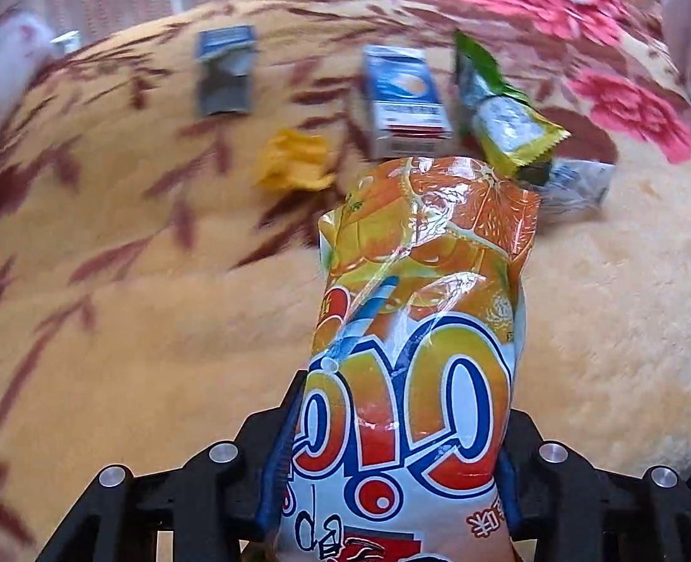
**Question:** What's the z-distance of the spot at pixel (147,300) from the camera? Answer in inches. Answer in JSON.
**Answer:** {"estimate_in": 7.3}

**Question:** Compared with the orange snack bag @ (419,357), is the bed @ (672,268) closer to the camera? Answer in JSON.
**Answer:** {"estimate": false}

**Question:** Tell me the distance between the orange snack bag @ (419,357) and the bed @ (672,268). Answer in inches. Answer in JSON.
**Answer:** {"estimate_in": 9.3}

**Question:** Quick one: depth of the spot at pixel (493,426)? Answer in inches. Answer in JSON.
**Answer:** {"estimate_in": 2.8}

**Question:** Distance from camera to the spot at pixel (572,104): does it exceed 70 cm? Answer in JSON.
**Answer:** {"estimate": false}

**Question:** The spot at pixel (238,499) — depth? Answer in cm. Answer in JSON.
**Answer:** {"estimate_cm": 7.0}

